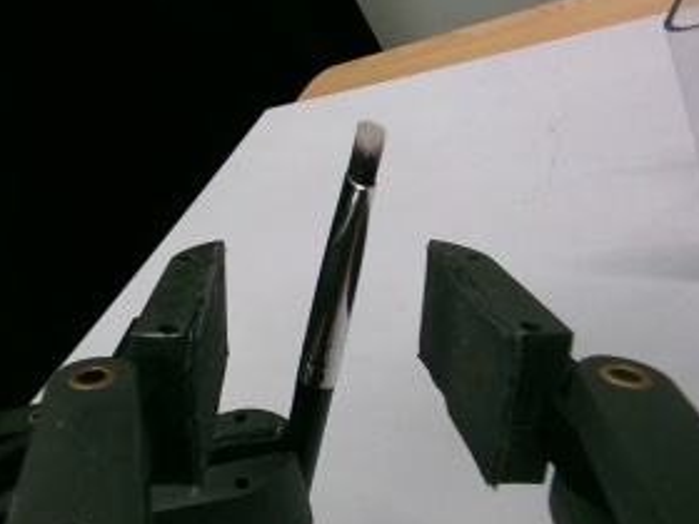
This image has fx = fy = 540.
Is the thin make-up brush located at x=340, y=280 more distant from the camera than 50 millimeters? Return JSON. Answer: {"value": true}
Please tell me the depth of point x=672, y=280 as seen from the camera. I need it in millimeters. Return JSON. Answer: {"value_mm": 233}
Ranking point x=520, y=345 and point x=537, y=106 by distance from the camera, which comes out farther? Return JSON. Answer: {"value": "point x=537, y=106"}
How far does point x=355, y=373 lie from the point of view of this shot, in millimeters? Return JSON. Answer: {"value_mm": 285}
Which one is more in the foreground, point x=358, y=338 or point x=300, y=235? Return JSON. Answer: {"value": "point x=358, y=338"}
